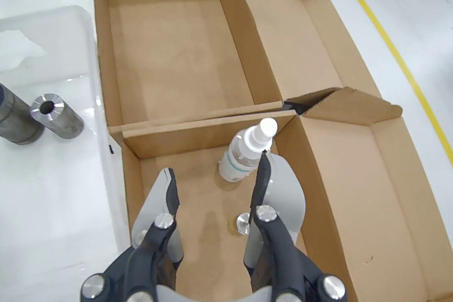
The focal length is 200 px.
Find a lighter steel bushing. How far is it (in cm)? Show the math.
Location: (55, 116)
Edges: (48, 128), (67, 104)
Size in the image = √((67 - 48)² + (128 - 104)²) = 31 px
True size ≈ 3.7 cm
Distance = focal length × true size / size in the image = 200 × 3.7 / 31 = 23.9 cm
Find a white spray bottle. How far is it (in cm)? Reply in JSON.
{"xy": [245, 154], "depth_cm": 19.1}
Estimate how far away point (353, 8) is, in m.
1.471
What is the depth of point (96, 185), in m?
0.264
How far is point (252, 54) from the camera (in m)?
0.306
